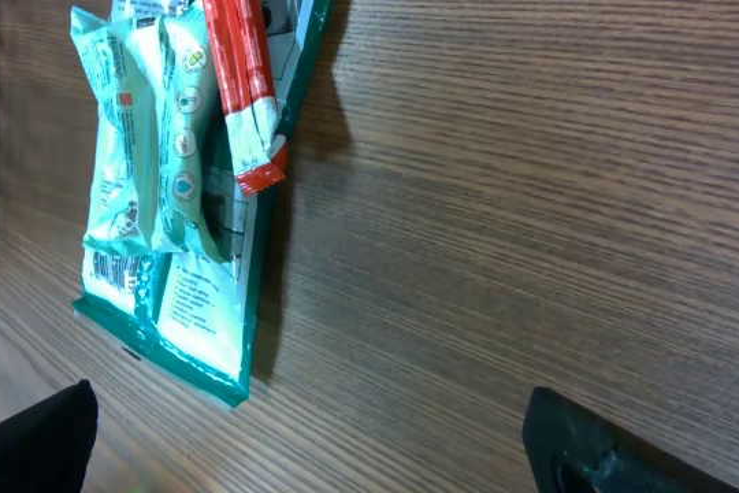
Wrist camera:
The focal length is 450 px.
### Because of the green packet at [173, 301], which side of the frame is the risky lane, right or left?
left

### Which side, right or left, should the arm veer to avoid clipping the barcode at [115, 269]?
right

